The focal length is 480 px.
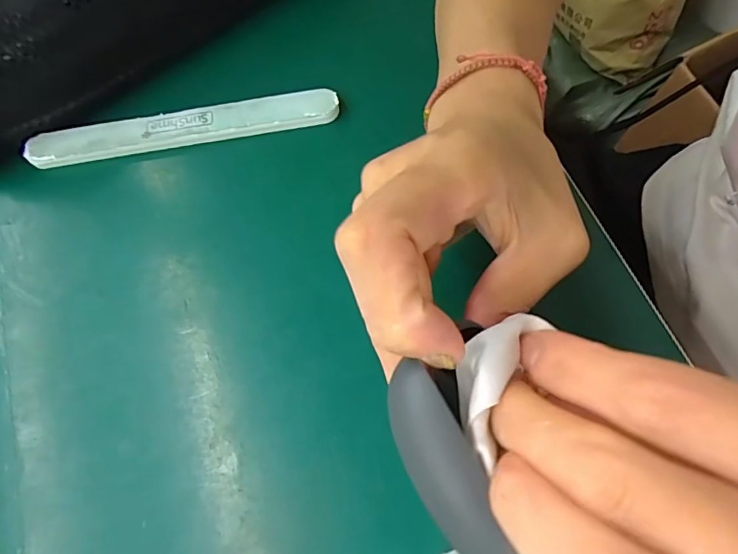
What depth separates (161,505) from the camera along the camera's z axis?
201 mm

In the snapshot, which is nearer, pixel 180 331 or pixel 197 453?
pixel 197 453

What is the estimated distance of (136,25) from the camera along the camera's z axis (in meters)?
0.270

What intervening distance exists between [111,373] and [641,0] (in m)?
0.974

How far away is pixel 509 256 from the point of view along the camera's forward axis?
15.7cm

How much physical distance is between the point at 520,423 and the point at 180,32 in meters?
0.288

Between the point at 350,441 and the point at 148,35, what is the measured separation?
24.9 centimetres

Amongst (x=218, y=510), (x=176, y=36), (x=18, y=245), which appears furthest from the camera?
(x=176, y=36)

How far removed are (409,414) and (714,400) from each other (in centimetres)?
6.8

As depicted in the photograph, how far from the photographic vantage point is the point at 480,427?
0.122 metres

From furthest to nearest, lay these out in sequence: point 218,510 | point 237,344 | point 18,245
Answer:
point 18,245
point 237,344
point 218,510

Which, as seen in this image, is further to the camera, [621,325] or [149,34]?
[149,34]

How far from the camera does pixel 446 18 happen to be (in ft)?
0.811

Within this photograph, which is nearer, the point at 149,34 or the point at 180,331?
the point at 180,331

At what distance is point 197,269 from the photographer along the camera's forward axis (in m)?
0.243

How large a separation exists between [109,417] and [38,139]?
165 millimetres

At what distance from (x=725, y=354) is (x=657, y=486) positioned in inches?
10.03

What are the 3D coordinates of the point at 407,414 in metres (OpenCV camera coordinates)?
(0.010, 0.037, 0.130)

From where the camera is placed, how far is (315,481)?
20.1 centimetres

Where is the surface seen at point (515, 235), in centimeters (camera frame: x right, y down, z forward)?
(4.7, -1.3, 15.4)

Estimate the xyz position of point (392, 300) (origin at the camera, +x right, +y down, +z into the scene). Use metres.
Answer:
(0.005, 0.005, 0.109)

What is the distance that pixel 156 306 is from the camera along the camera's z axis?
0.236 metres

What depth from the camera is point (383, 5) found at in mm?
322
